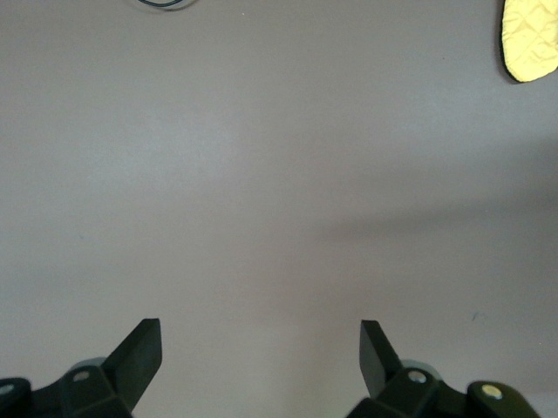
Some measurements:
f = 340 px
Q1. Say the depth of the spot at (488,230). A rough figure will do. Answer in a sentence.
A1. It's 24 in away.

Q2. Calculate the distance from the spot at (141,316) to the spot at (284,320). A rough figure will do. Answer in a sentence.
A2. It comes to 11 in.

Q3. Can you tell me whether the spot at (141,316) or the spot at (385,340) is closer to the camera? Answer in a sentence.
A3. The spot at (385,340) is closer to the camera.

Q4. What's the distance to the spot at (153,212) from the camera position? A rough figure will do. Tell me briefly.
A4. 24 in.

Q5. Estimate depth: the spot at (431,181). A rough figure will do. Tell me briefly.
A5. Estimated at 23 in.

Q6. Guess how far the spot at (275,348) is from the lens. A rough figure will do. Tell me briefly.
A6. Approximately 25 in.

